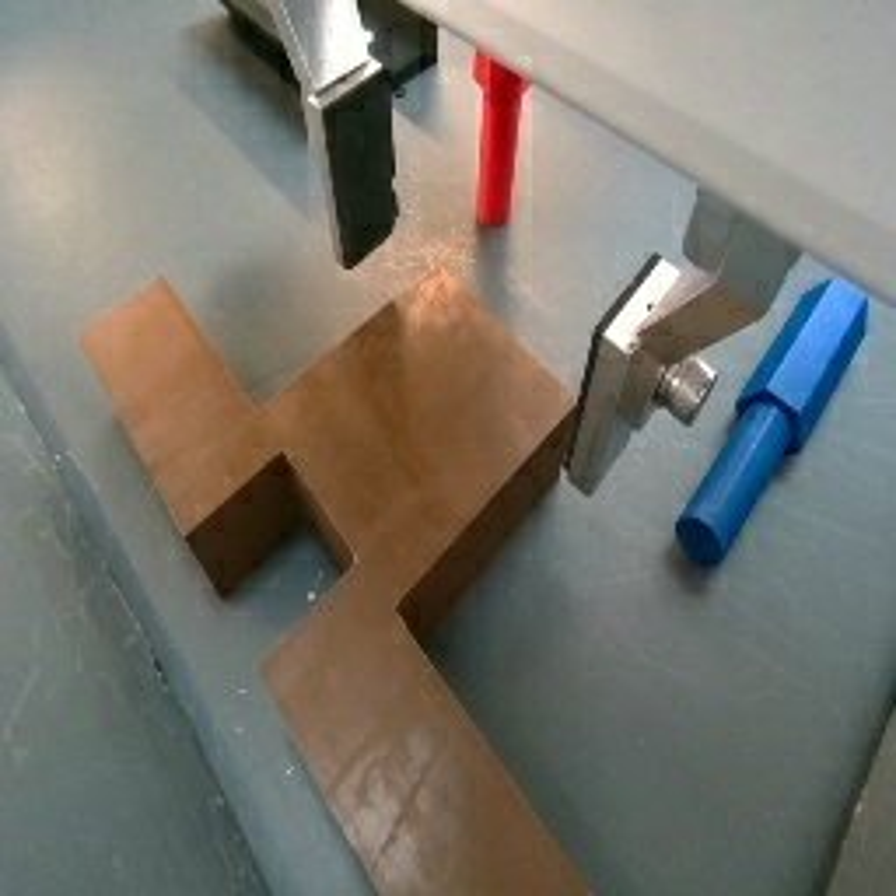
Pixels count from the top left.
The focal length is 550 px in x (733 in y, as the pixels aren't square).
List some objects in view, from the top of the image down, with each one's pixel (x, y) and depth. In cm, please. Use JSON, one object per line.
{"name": "red peg", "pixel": [502, 89], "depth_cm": 19.8}
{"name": "blue peg", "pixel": [789, 390], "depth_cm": 17.2}
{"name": "brown block", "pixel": [418, 442], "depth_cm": 15.1}

